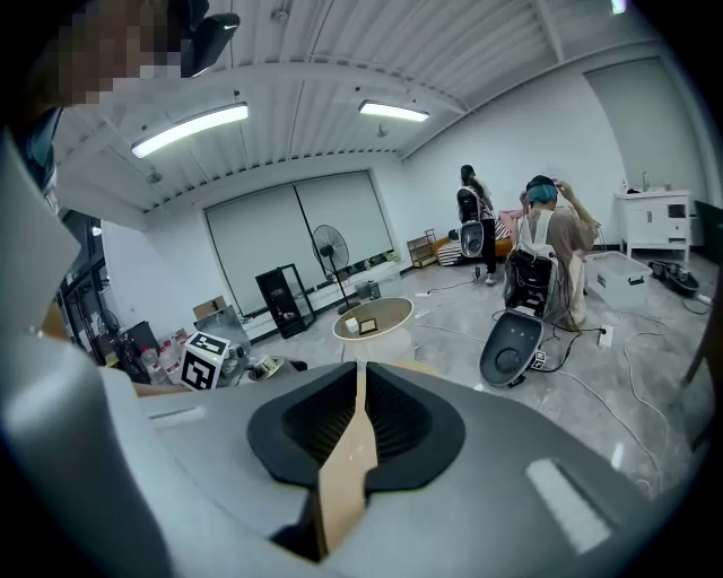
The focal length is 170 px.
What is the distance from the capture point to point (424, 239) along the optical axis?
4.15 metres

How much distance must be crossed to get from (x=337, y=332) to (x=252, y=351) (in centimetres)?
223.0

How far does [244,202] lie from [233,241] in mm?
760

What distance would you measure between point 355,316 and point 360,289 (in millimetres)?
1819

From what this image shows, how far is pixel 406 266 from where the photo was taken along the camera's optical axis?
4.02m

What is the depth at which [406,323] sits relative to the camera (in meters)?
1.03

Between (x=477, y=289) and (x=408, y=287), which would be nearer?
(x=477, y=289)

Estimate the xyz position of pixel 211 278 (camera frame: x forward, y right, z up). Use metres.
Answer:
(2.504, -2.676, 0.159)

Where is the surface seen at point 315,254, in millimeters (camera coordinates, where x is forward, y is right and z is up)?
(3325, -909, 650)

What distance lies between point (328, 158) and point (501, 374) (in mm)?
4207

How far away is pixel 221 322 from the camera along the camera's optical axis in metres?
2.09

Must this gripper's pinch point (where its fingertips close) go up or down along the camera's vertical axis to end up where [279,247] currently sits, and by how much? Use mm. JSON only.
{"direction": "up", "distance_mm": 802}

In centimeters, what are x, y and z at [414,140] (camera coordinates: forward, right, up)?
(312.9, 120.0, 335.3)

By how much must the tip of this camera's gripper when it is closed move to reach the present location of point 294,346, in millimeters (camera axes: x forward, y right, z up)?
(2143, -933, -773)

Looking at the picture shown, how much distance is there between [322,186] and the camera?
3.26 m

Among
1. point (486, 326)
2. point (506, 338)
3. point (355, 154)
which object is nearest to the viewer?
point (506, 338)

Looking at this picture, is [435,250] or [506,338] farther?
[435,250]

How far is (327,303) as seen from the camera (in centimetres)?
332.5

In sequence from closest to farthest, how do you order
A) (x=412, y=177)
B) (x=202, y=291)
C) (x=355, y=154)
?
(x=202, y=291) → (x=355, y=154) → (x=412, y=177)

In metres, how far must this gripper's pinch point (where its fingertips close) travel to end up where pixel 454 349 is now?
1.39

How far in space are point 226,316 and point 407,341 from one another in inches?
103.69

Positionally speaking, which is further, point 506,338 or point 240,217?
point 240,217

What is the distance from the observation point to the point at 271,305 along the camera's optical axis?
2484mm

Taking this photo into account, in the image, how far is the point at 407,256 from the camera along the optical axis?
403.1cm

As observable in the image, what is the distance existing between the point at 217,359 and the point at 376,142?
4269 millimetres

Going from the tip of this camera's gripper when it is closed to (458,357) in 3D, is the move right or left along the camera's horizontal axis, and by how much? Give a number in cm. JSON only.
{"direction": "right", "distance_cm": 72.0}

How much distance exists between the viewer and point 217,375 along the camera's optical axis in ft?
0.63
